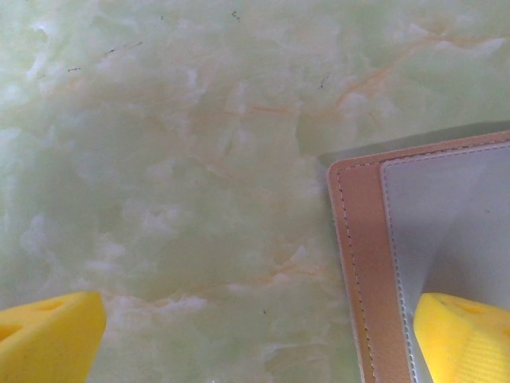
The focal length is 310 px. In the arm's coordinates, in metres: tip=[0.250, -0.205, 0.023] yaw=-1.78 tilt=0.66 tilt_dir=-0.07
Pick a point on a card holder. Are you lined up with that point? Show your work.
Card holder: pixel (422, 213)
Spot straight below the gripper: (262, 283)
Offset right in the picture ≈ 0.052 m
Offset up in the picture ≈ 0.023 m
Picture right, in the arm's axes = (cos(yaw), sin(yaw)) = (cos(-1.78), sin(-1.78)) = (-0.208, -0.978)
Picture up, in the arm's axes = (-sin(yaw), cos(yaw)) = (0.978, -0.208)
Move = offset right * picture right + offset up * picture up = 0.052 * (-0.208, -0.978) + 0.023 * (0.978, -0.208) = (0.012, -0.056) m
Target = tip + move = (0.250, -0.205) + (0.012, -0.056) = (0.262, -0.261) m
Distance to move = sqrt(0.012^2 + (-0.056)^2) = 0.057 m
Lined up (within 0.02 m)? 0.057 >= 0.02, so no
